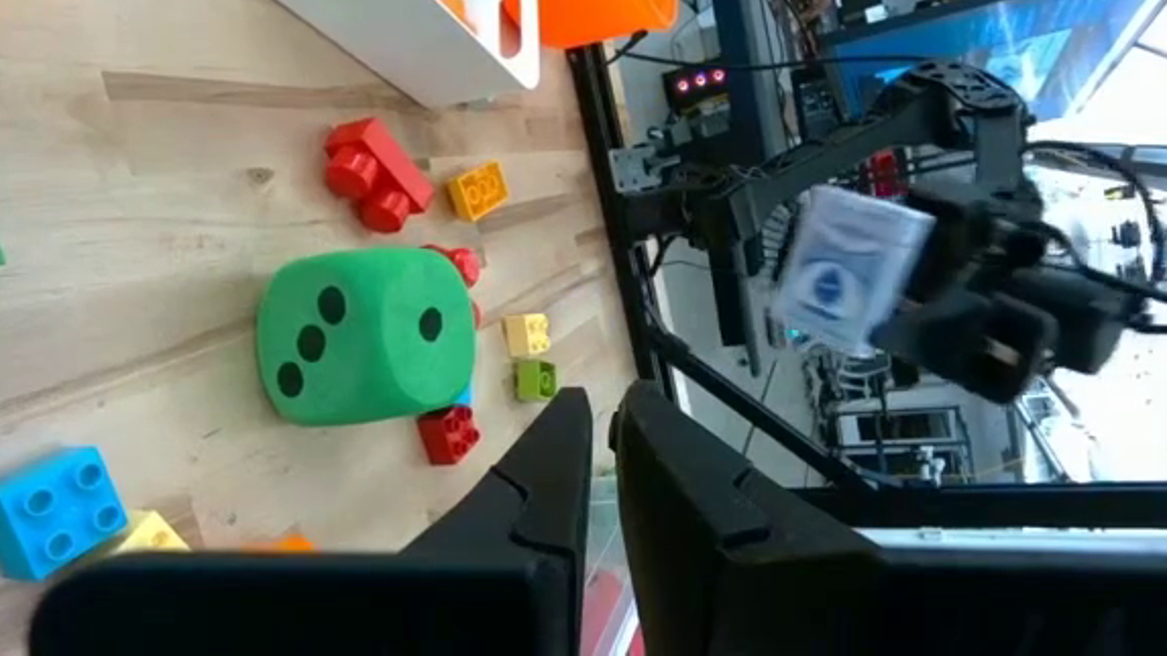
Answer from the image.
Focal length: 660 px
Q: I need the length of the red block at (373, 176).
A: Approximately 64 millimetres.
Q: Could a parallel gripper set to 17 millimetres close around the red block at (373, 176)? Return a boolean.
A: False
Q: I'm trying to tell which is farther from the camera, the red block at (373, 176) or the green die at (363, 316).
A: The red block is farther.
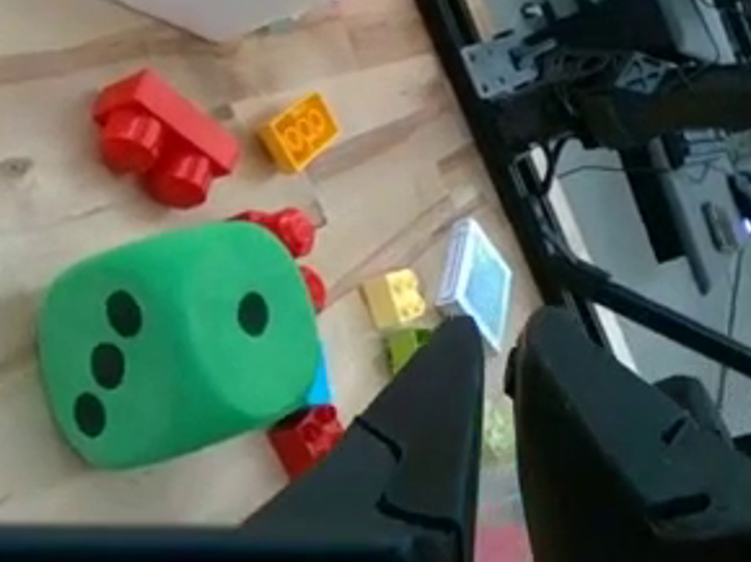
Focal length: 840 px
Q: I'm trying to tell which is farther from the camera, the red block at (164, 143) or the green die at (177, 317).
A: The red block is farther.
